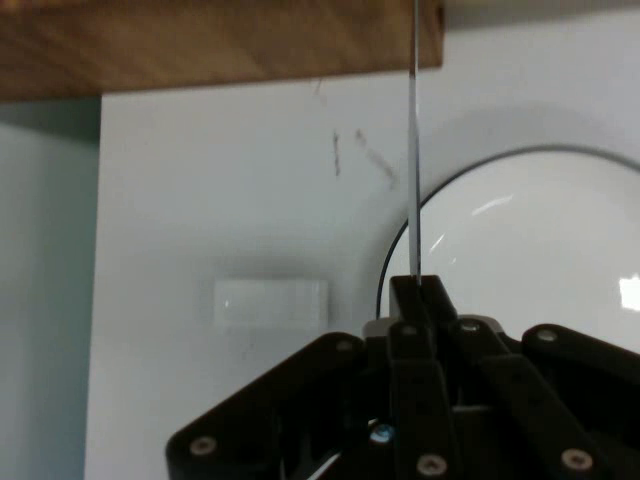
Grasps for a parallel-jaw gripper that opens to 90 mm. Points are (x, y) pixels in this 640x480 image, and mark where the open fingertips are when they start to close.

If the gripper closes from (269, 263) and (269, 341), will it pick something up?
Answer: Yes

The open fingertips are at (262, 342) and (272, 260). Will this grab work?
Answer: Yes

